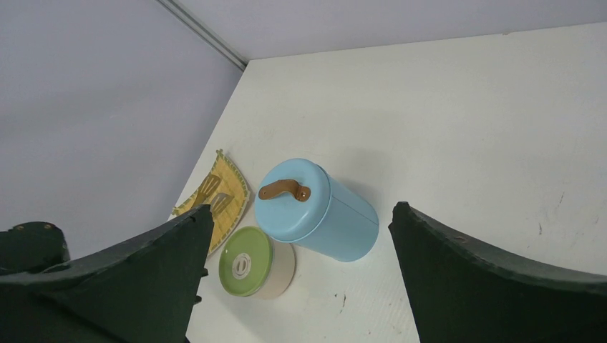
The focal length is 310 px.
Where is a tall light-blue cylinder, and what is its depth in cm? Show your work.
Position in the image: (322, 211)
Edge pixels: (306, 247), (329, 176)
Size in pixels = √((329 - 306)² + (247 - 176)²) = 75 px
Real size ≈ 9.3 cm
Depth = focal length · real size / size in pixels = 310 · 9.3 / 75 = 38.4 cm
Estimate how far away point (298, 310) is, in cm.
49.5
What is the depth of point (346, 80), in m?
0.64
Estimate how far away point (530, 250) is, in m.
0.34
